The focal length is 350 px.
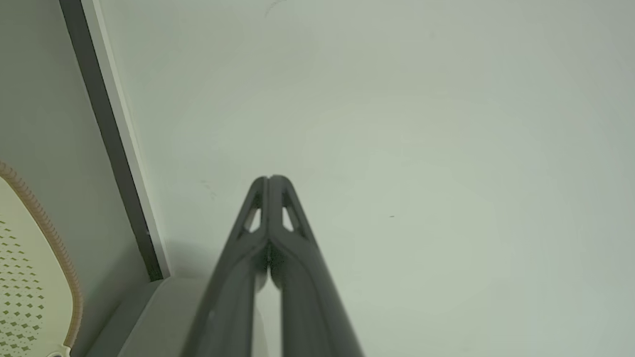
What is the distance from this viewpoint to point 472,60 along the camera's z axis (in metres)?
0.470

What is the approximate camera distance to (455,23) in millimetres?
448

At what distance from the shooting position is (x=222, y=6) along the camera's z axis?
469mm

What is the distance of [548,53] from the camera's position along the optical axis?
456 mm

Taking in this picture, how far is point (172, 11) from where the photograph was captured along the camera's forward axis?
0.482m

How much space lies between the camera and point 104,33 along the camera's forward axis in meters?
0.504
